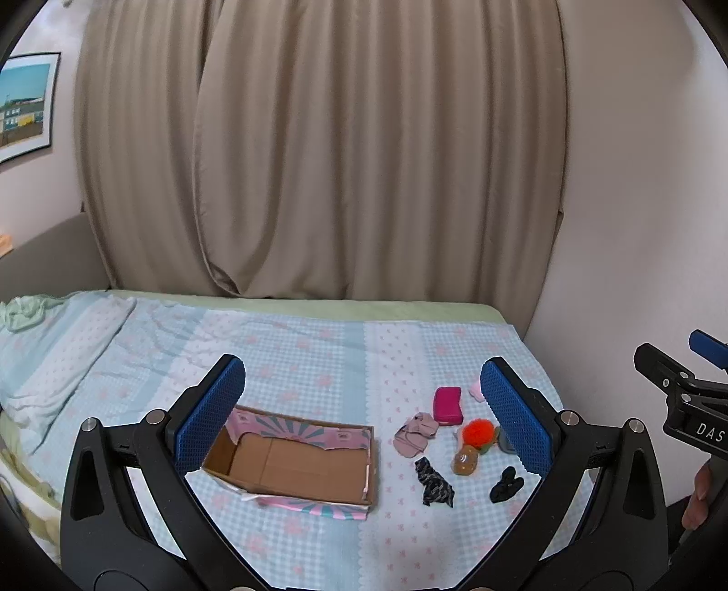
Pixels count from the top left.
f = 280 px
Of the point at 197,98 and the point at 184,320, which sits deeper in the scene?

My answer is the point at 184,320.

Who's closer to the camera, the point at 189,303 or the point at 391,175?

Looks like the point at 391,175.

Work out how far the point at 257,406 is from the point at 147,289. (in metres)

0.859 meters

How far does the point at 195,161 lie from the point of view of this shot, in metres?

That's 0.755 meters.

In the actual world, the point at 195,161 is how far from the point at 391,175, in metres?

0.670 meters

Which is nearest the camera out of the point at 147,289 and the point at 257,406?

The point at 257,406 sits closer.

Quick check: how far is the point at 189,303 from the point at 184,320, in metres?

Roughly 0.126 meters in a straight line.

